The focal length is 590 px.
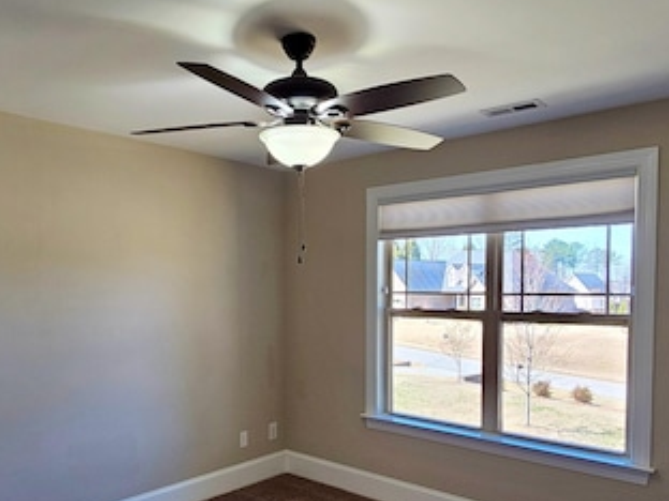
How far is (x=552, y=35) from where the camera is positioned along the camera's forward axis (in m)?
2.35

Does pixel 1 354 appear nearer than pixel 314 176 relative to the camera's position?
Yes

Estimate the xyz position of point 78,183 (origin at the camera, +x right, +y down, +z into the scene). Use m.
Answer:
(-1.52, -0.38, 3.40)

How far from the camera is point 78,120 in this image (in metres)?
3.29

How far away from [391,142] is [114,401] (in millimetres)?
2360

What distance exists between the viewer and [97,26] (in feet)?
6.98

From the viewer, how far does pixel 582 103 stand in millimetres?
3202

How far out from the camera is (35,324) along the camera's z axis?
10.3 ft

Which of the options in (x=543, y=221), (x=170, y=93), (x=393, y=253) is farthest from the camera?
(x=393, y=253)

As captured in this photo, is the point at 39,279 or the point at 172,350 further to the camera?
the point at 172,350

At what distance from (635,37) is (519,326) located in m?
1.76

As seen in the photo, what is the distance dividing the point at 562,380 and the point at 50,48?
3112mm

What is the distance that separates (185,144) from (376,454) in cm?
252

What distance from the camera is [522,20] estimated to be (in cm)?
221

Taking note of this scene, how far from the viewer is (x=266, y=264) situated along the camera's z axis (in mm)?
4588

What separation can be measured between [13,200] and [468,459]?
10.1 ft

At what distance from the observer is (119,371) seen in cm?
354

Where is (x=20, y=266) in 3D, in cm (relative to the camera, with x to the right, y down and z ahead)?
(-174, 10, 310)

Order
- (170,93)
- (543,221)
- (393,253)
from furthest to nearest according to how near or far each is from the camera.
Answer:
(393,253), (543,221), (170,93)

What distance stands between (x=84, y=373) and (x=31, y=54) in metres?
1.85

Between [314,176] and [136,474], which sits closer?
[136,474]

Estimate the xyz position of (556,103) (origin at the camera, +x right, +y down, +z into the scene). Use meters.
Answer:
(1.12, -0.73, 3.19)

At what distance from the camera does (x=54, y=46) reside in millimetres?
2286
